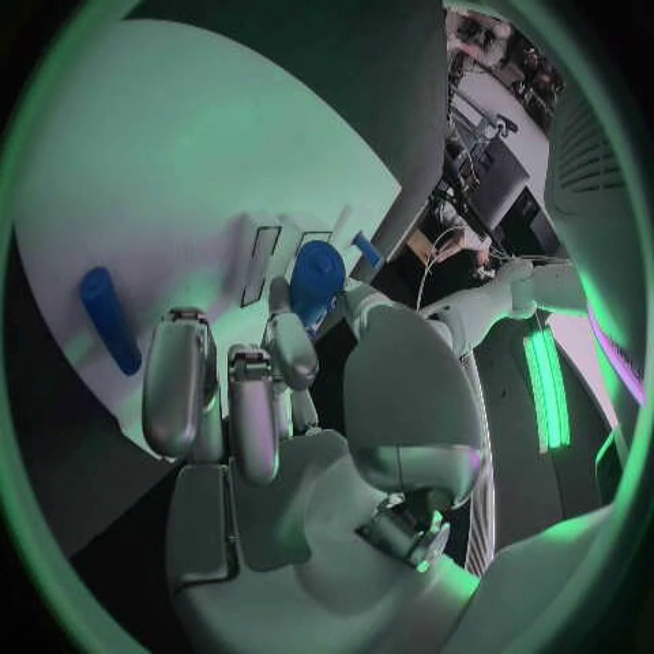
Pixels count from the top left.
[request] Compare the depth of pixel (289, 209) and pixel (195, 196); which is closer to the camera?
[reply] pixel (195, 196)
[request] For pixel (330, 207) and pixel (192, 217), which is farther from the camera?
[reply] pixel (330, 207)
[request] How far do you reckon pixel (330, 170) is from pixel (207, 192) in centimeters? Leave out the unit.
[reply] 9.3
[request] Along the viewing direction, how far away is pixel (188, 278) in centimeters? Leave out the unit.
[reply] 8.8
[request] What depth does the camera see pixel (330, 170) at in centimeters? Leave out the unit.
[reply] 12.2
[request] Find the real distance, not the image one, between pixel (289, 209) and pixel (192, 217). Measure in centimeters. Leave out the unit.
[reply] 6.8
[request] What's the camera's distance to pixel (207, 192) in centimeters? Leave out the unit.
[reply] 6.8
[request] Based on this photo, what's the distance between pixel (188, 278) and pixel (195, 196) in centimeters? Leave out the unit.
[reply] 3.9
